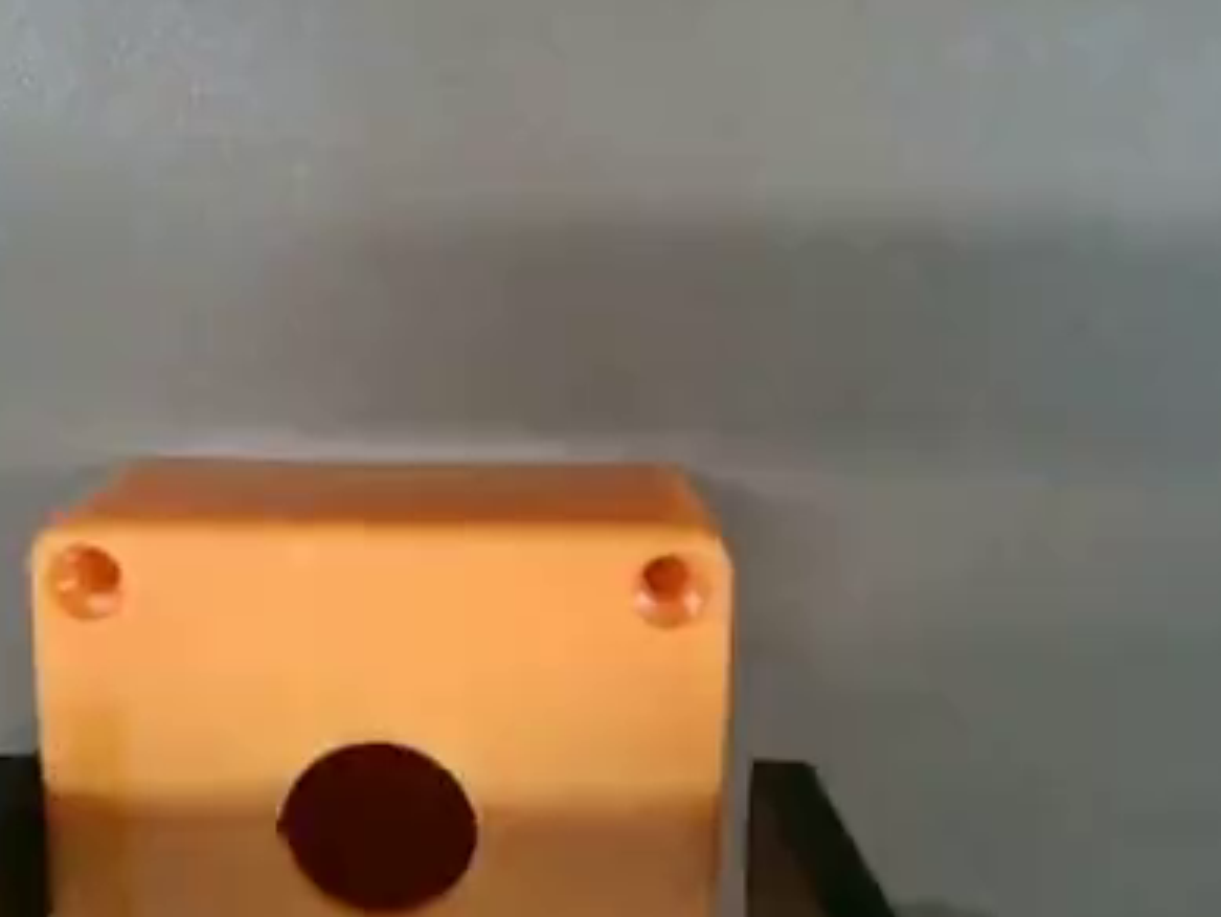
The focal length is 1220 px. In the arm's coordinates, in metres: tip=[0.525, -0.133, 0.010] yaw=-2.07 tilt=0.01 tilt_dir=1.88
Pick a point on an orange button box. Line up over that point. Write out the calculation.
Orange button box: pixel (378, 792)
Spot straight below the gripper: (405, 779)
Error right in the picture: about -0.002 m
Error up in the picture: about 0.007 m
Picture right, in the arm's axes = (cos(yaw), sin(yaw)) = (cos(-2.07), sin(-2.07)) = (-0.479, -0.878)
Picture up, in the arm's axes = (-sin(yaw), cos(yaw)) = (0.878, -0.479)
Move = error right * picture right + error up * picture up = -0.002 * (-0.479, -0.878) + 0.007 * (0.878, -0.479) = (0.007, -0.002) m
Target = tip + move = (0.525, -0.133) + (0.007, -0.002) = (0.532, -0.135) m
Length of the move = sqrt(0.007^2 + (-0.002)^2) = 0.007 m
Already lined up (within 0.02 m)? 0.007 < 0.02, so yes
